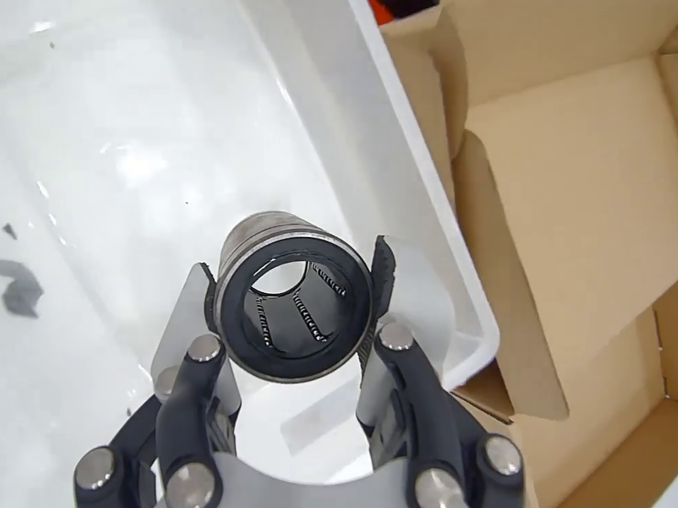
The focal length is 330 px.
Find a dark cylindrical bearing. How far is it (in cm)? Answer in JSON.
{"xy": [299, 331], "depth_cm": 10.6}
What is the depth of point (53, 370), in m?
0.192
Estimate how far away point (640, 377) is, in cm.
36.2
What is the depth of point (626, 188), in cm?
26.0
